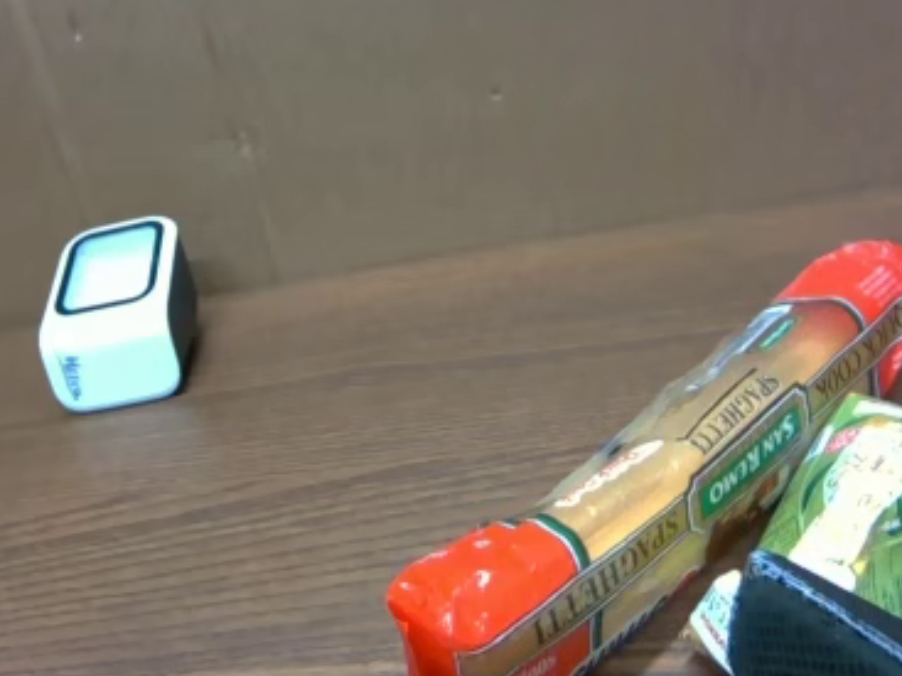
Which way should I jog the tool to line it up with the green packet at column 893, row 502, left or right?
Confirmed: right.
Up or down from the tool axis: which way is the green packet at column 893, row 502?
It's down in the gripper's frame.
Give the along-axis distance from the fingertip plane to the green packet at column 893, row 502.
5.1 in.
